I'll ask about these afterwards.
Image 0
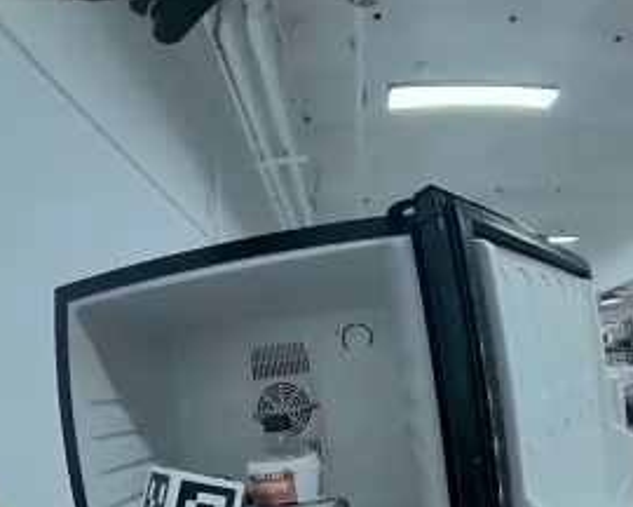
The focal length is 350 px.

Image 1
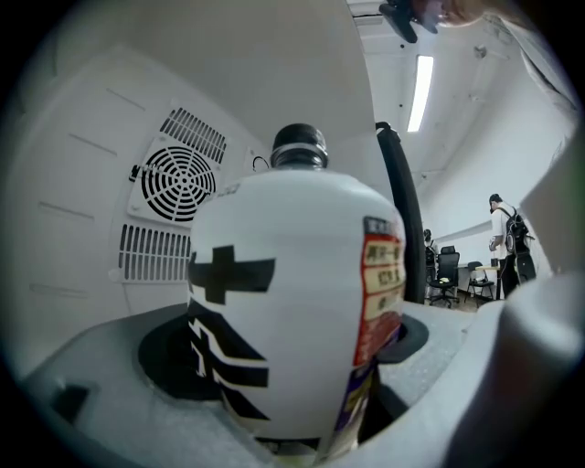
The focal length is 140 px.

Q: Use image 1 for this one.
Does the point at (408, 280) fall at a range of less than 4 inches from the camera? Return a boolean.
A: false
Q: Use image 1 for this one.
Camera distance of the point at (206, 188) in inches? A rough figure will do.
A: ~6 inches
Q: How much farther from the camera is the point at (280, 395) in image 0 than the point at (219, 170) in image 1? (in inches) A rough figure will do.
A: 13 inches
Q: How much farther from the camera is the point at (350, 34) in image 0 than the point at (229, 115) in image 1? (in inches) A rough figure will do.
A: 101 inches
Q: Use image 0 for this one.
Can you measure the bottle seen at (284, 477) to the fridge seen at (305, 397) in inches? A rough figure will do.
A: ~7 inches
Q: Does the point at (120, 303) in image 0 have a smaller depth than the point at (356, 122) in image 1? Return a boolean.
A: false
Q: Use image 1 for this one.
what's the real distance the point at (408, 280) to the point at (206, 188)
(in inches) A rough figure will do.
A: ~12 inches
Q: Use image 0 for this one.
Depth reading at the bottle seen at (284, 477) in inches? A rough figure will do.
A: ~12 inches
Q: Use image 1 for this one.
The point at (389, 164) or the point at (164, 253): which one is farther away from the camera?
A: the point at (389, 164)
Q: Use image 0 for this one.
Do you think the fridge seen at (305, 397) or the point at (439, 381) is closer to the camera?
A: the point at (439, 381)
